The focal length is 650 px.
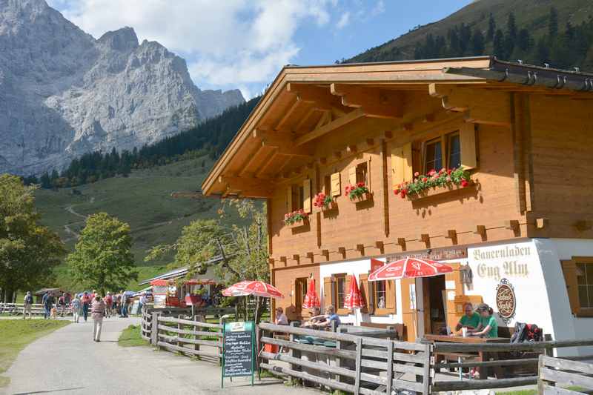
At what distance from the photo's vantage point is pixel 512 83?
10531 millimetres

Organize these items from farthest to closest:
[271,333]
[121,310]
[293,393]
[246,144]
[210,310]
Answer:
[121,310] → [210,310] → [246,144] → [271,333] → [293,393]

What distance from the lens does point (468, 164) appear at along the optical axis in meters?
12.6

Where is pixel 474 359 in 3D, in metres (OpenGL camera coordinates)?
(3.00, -2.73, -11.00)

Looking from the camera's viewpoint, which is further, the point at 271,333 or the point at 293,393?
the point at 271,333

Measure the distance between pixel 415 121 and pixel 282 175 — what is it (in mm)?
7572

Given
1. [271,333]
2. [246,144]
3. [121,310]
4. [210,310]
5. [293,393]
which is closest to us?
[293,393]

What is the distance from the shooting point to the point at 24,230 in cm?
5756

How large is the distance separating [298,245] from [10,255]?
138 ft

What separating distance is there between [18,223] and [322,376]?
51657 mm

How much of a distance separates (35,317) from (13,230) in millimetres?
16463

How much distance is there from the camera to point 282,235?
21.5 meters

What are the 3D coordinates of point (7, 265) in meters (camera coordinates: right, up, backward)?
(-23.92, -5.64, -53.72)

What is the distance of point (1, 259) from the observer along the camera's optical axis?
53.8 metres

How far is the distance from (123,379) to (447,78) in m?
8.44

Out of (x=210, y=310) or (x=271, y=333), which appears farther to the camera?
(x=210, y=310)

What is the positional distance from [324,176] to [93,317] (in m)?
10.5

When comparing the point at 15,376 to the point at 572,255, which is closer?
the point at 572,255

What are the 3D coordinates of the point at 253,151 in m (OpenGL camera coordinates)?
(-1.35, 1.44, -20.30)

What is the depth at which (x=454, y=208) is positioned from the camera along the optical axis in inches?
526

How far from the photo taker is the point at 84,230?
70562 millimetres

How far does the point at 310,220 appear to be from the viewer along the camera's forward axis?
63.8ft

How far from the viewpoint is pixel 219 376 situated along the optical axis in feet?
43.4
